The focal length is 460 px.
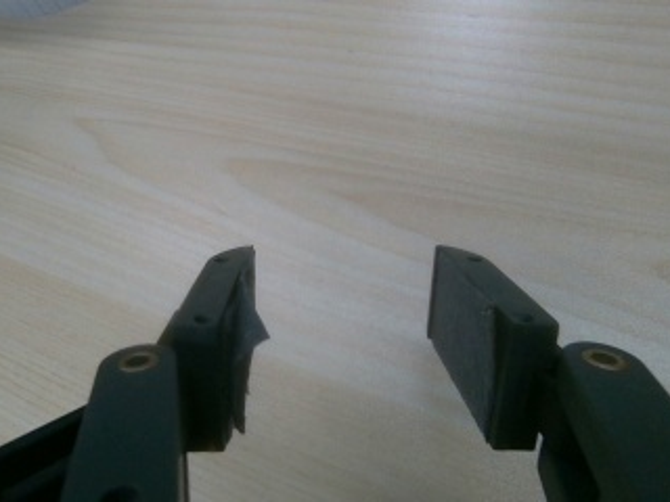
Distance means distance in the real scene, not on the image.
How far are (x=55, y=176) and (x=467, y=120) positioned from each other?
175 mm

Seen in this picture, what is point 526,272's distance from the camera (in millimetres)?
145

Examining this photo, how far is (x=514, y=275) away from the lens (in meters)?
0.146

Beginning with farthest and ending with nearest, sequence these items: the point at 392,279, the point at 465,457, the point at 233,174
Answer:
the point at 233,174 > the point at 392,279 > the point at 465,457

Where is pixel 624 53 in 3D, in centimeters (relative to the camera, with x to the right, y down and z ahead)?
(10.5, -7.2, 17.2)

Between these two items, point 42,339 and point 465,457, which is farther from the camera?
point 42,339

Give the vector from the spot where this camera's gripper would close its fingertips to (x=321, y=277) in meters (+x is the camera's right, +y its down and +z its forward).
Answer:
(-0.006, 0.002, 0.042)

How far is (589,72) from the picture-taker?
0.560ft

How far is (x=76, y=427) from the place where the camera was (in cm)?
6.3

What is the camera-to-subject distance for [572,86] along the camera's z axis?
169mm

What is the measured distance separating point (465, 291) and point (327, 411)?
7.0 cm

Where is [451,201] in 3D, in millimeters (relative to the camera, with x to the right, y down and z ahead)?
(39, -17, 159)

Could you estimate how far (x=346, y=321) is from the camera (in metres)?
0.148

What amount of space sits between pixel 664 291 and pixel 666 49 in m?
0.092

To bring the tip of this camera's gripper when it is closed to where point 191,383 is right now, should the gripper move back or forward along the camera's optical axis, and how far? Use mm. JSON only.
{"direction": "back", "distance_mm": 42}

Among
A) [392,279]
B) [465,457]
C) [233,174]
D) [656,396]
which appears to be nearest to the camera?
[656,396]

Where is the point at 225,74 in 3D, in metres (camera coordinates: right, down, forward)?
(-0.049, -0.079, 0.201)

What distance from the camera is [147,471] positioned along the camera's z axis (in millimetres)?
49

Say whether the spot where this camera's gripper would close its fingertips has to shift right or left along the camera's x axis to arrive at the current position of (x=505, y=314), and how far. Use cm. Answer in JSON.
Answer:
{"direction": "right", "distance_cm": 2.6}

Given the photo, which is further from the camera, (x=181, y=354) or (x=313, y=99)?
(x=313, y=99)

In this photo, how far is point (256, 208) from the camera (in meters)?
0.170

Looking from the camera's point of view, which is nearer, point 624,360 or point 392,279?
point 624,360

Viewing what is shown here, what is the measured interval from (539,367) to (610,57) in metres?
0.148

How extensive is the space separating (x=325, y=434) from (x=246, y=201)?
0.088m

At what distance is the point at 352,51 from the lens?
194mm

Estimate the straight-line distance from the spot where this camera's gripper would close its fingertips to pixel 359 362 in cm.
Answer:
4.1

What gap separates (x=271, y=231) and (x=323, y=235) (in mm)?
20
